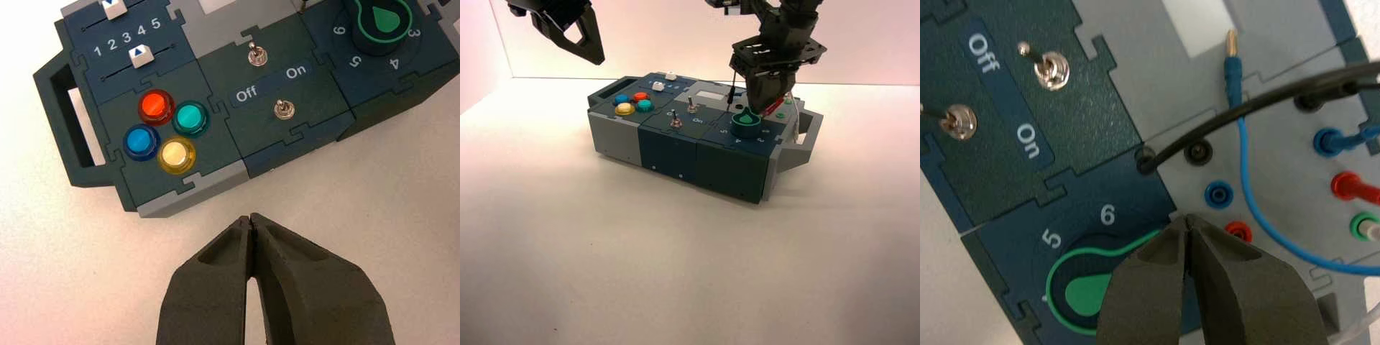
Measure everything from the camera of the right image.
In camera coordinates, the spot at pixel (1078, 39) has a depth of one hundred forty-three millimetres.
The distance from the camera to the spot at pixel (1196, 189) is one hundred forty-seven millimetres.
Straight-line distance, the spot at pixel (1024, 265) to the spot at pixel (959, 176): fifty-six millimetres.
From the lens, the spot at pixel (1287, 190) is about one hundred forty-two millimetres away.
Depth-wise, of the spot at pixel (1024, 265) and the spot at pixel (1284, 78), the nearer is the spot at pixel (1284, 78).
